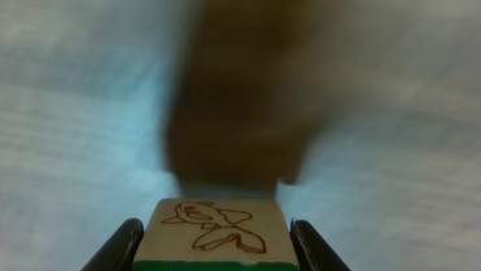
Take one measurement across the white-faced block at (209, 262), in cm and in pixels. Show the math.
Real span ≈ 2.9 cm
Endpoints: (135, 262), (297, 262)
Span in pixels = 297 - 135 = 162 px
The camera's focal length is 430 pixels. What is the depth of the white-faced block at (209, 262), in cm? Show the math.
Depth = focal length · real span / span in pixels = 430 · 2.9 / 162 = 7.7 cm
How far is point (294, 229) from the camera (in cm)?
8.7
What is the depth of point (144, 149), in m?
0.11
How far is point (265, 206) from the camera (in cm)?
9.6
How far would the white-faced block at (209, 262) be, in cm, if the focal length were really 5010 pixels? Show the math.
Depth = focal length · real span / span in pixels = 5010 · 2.9 / 162 = 89.7 cm
